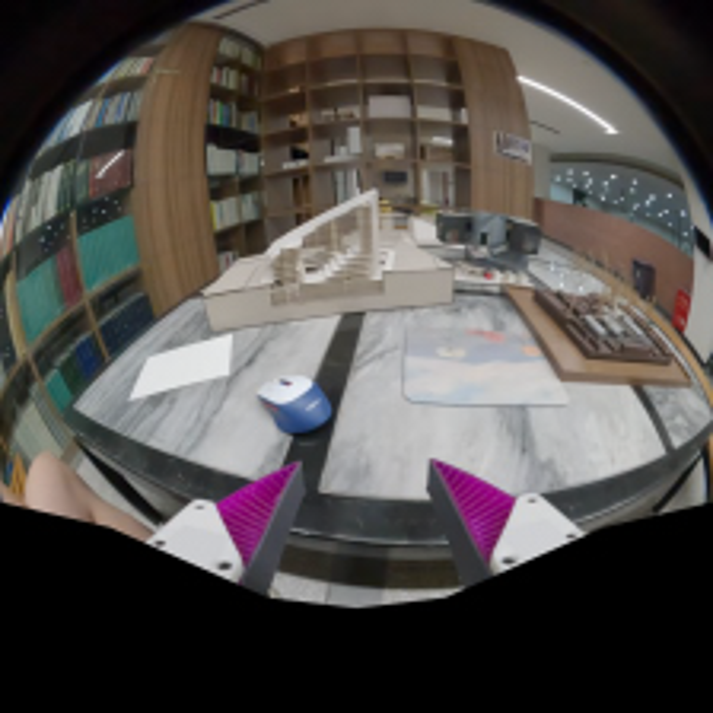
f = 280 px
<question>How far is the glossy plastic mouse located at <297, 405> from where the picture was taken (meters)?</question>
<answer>Approximately 0.310 meters.</answer>
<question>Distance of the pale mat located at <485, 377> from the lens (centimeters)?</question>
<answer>Approximately 38.2 centimeters.</answer>
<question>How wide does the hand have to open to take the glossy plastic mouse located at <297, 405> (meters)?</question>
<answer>I'd say 0.065 meters.</answer>
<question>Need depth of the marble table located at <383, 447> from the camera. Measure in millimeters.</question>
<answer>Close to 294 millimeters.</answer>
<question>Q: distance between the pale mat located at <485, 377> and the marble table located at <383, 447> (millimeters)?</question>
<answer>About 196 millimeters, straight-line.</answer>
